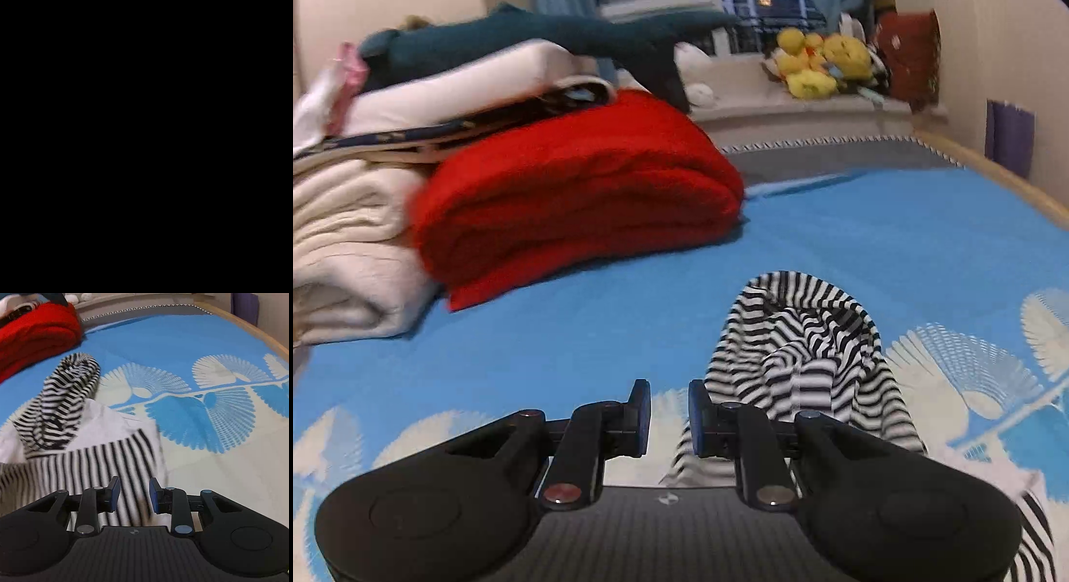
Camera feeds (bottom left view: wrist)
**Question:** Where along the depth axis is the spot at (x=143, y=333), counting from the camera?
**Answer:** 60.7 cm

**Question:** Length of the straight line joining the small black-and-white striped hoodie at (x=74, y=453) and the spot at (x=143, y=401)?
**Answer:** 18.7 cm

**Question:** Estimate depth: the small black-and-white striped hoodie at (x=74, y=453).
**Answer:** 30.4 cm

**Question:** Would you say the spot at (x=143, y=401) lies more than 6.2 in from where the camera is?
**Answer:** yep

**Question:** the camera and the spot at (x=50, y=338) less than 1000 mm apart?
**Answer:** yep

